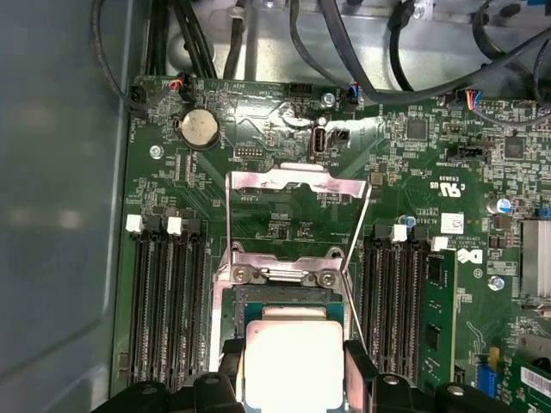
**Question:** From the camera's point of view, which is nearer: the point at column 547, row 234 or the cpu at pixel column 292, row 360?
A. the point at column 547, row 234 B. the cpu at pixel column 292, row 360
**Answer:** B.

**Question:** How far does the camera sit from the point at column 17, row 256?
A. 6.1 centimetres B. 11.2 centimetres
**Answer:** B.

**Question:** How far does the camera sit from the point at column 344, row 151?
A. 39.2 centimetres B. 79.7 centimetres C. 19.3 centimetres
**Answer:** C.

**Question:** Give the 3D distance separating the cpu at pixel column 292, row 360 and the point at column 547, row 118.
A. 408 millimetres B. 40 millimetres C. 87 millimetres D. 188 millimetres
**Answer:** D.

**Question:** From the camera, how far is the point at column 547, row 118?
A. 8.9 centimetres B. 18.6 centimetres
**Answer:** B.

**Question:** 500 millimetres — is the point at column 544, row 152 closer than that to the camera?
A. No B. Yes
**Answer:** B.

